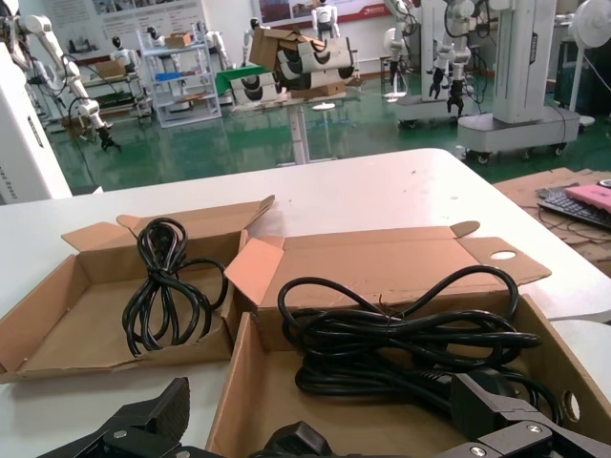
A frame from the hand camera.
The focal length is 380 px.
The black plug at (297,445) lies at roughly 242 millimeters from the camera.
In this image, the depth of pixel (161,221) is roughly 483 millimeters.
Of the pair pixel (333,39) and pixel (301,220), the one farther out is pixel (333,39).
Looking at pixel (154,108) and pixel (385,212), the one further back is pixel (154,108).
